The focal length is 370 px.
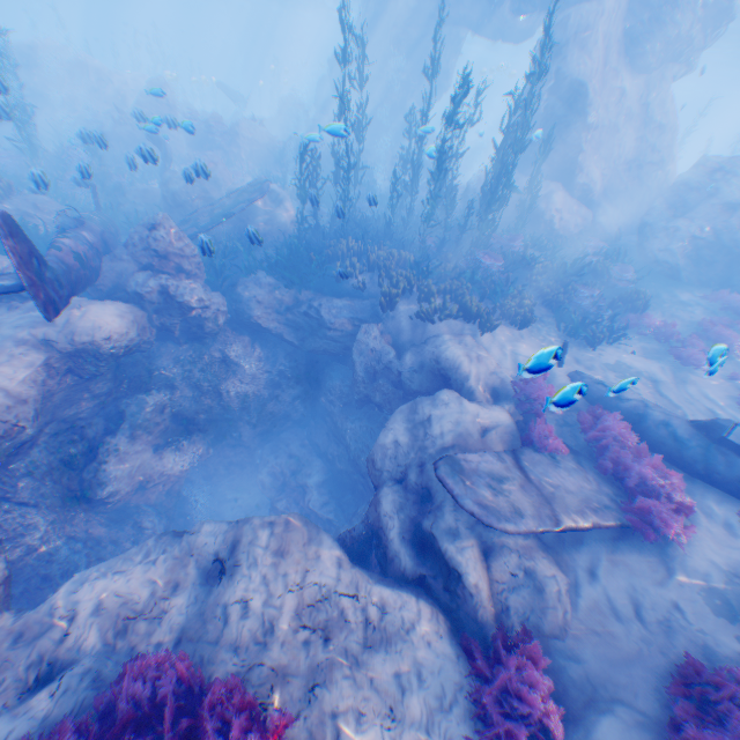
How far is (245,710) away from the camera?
4.32m

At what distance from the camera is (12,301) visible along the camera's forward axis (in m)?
9.62

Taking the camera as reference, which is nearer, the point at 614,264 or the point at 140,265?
the point at 140,265

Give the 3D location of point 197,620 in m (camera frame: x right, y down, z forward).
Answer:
(-2.72, 3.94, 5.83)

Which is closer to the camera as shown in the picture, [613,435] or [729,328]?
[613,435]

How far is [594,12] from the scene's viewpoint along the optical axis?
1633 cm

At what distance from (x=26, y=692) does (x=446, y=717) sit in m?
5.67

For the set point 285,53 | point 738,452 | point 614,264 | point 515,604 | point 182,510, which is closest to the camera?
point 515,604

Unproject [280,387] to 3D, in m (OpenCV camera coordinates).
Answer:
(-3.22, 0.64, 13.30)

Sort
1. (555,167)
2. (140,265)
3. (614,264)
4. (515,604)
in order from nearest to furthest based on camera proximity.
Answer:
(515,604)
(140,265)
(614,264)
(555,167)

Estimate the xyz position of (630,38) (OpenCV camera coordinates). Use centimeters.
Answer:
(1234, -1568, 1752)

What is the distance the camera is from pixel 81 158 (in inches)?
754

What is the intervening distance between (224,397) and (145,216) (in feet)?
35.6

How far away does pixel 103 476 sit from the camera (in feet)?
30.5

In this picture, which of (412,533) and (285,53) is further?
(285,53)

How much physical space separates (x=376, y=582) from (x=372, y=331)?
22.9 feet

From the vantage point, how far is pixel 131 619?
587 cm

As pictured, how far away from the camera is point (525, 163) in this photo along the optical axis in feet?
68.8

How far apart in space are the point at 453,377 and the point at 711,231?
1589 cm

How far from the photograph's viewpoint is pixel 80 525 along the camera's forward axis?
8.94m

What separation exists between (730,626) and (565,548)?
2.27 m

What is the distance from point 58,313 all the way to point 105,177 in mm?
17998

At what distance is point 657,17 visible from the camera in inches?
674
